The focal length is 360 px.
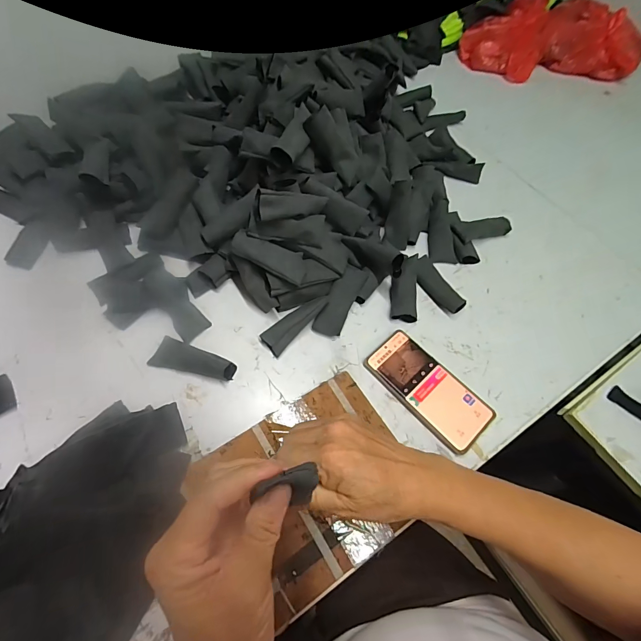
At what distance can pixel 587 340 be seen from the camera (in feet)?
1.75

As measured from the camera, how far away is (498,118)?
783 millimetres

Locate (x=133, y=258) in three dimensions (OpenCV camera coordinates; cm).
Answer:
(-27.4, -9.1, 51.6)

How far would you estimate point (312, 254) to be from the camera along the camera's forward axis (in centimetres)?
49.7

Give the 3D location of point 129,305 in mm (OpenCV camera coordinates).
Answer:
(-265, -22, 491)

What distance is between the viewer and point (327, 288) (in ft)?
1.70

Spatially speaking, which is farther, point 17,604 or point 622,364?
point 622,364

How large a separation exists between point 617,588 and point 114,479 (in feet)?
1.42

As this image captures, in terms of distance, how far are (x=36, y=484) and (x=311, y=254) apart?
0.41 metres

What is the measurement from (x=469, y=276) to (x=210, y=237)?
39.2 cm

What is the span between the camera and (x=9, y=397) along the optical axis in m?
0.42

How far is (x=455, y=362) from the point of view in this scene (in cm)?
50.6

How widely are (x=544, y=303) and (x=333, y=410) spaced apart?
36.2 centimetres

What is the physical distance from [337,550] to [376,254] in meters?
0.35

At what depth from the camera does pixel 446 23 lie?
0.89 metres

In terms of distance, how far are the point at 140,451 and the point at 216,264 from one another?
26.2 cm

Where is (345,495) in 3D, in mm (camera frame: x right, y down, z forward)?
(16, 116, 243)

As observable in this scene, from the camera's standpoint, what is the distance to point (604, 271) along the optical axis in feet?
1.98

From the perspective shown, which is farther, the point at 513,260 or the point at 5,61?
the point at 5,61

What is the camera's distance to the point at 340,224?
0.52 metres

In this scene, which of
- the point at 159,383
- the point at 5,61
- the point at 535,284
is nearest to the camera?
the point at 159,383

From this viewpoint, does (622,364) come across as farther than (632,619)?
Yes

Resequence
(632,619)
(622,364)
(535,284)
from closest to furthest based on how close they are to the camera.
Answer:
(632,619)
(622,364)
(535,284)
